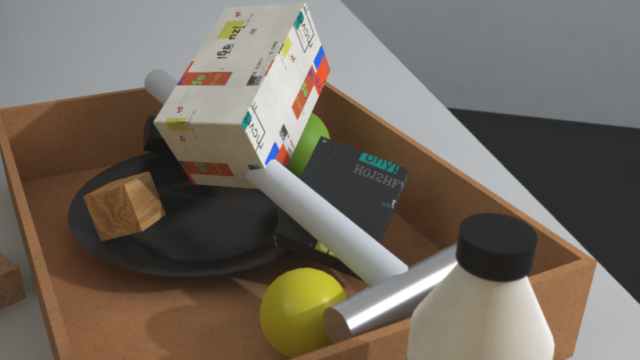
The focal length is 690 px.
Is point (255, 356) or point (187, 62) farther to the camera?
point (187, 62)

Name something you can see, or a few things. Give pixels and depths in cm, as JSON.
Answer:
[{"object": "box", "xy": [349, 192], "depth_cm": 49.8}, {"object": "ball", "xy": [299, 311], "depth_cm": 40.5}, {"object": "hammer", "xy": [347, 244], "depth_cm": 43.9}]

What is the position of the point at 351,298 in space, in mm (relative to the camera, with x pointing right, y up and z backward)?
(18, -68, -393)

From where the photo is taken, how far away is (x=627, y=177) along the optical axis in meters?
2.728

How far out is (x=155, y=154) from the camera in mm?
641

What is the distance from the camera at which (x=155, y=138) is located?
61.1 centimetres

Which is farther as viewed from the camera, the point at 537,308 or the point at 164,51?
the point at 164,51

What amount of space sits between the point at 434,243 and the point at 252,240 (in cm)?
14.6

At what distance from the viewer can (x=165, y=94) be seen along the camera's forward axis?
59.1 centimetres

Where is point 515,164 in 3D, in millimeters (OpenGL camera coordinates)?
(796, 64, -2810)

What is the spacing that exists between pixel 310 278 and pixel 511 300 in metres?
0.170

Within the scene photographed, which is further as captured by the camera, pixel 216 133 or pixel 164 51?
pixel 164 51

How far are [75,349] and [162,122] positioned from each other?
6.54 inches

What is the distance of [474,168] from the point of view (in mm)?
684

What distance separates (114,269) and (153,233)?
0.049m

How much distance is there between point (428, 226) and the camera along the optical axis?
55.8cm

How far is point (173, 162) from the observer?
2.100 ft

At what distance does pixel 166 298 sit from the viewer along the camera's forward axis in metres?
0.487
